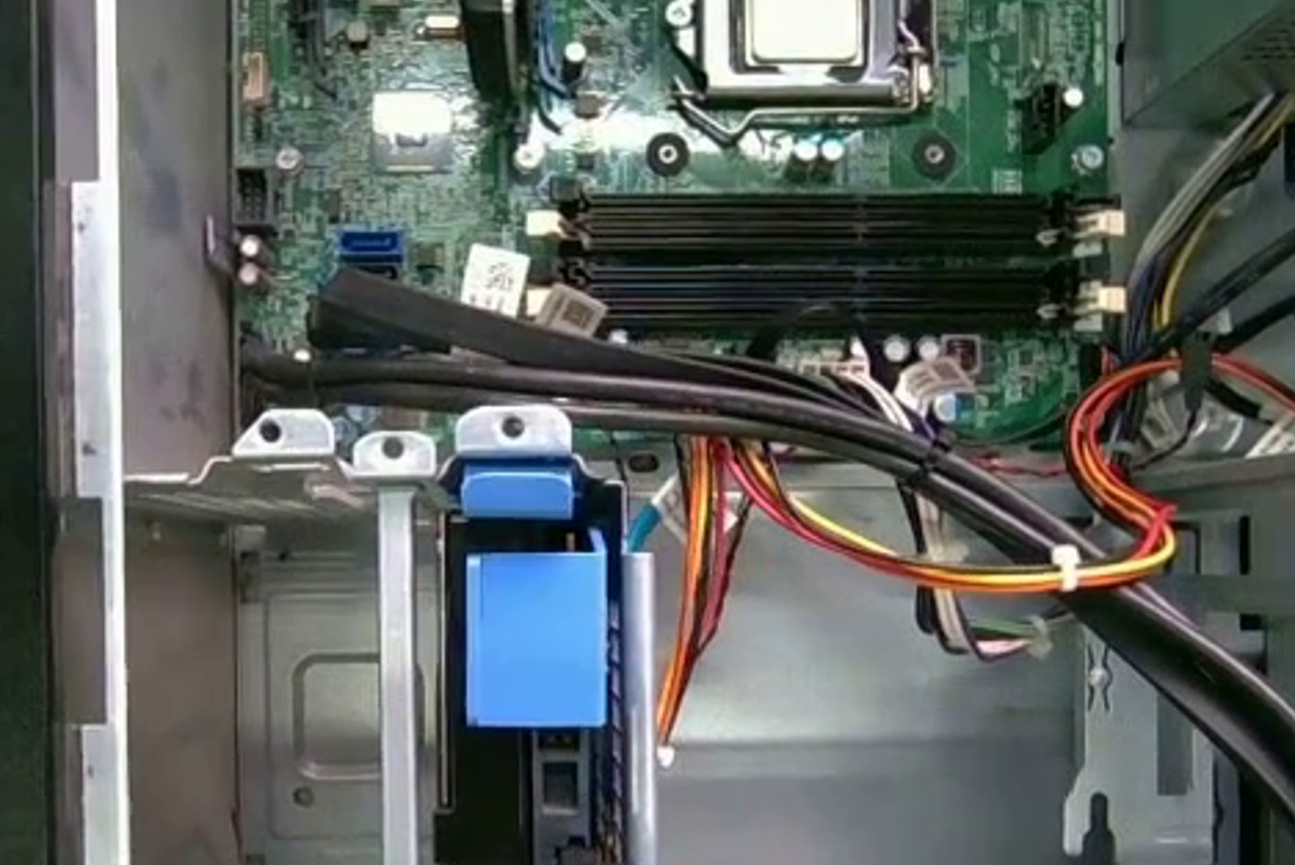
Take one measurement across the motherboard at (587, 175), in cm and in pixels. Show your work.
Physical size: about 24.3 cm
Edge pixels: (236, 175), (1108, 175)
Size in the image = 1108 - 236 = 872 px
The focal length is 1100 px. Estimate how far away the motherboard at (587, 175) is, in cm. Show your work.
Depth = focal length * physical size / size in the image = 1100 * 24.3 / 872 = 30.7 cm
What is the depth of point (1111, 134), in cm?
31.2
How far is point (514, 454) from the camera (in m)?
0.164
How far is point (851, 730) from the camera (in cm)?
32.3
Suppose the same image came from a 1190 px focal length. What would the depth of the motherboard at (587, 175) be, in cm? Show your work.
Depth = focal length * physical size / size in the image = 1190 * 24.3 / 872 = 33.2 cm
